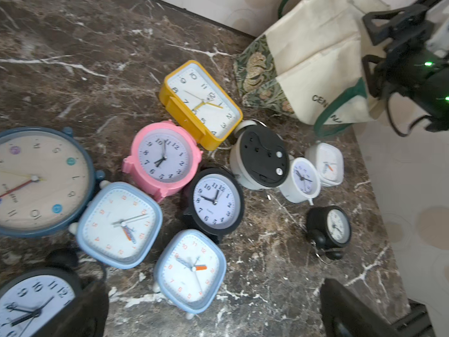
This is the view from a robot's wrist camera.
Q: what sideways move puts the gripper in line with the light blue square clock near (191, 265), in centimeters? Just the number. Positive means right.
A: -3.2
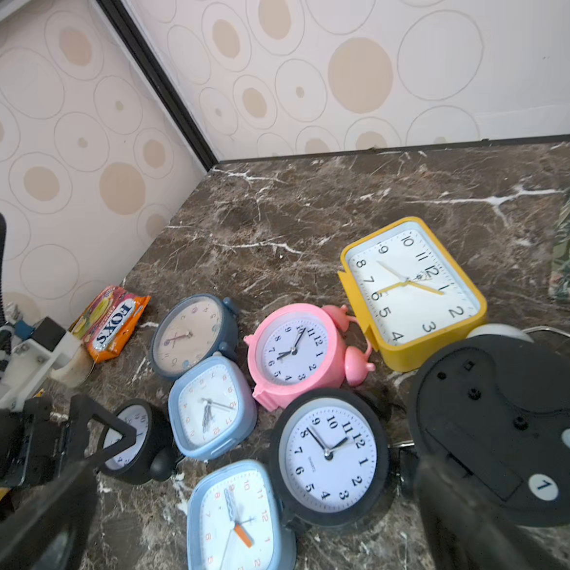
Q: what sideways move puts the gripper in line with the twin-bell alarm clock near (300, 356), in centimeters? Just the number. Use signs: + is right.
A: 4.8
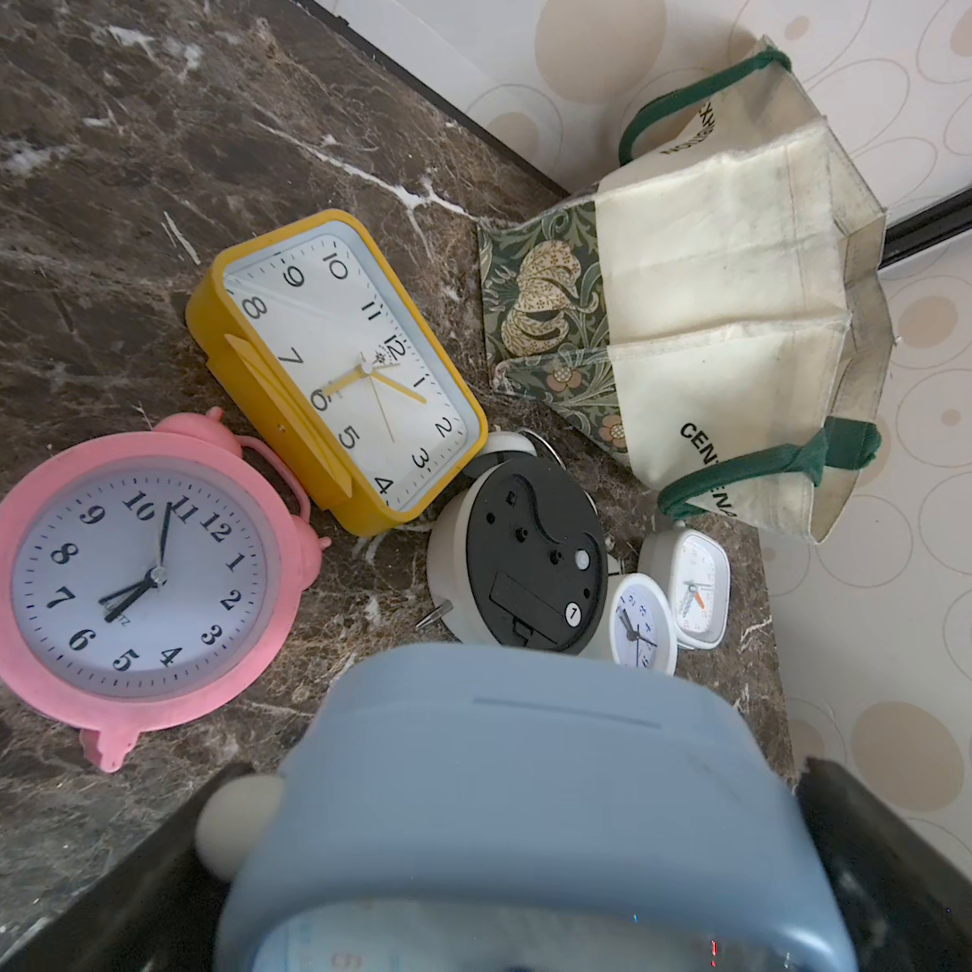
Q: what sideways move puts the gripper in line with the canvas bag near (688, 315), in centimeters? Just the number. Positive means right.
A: 10.6
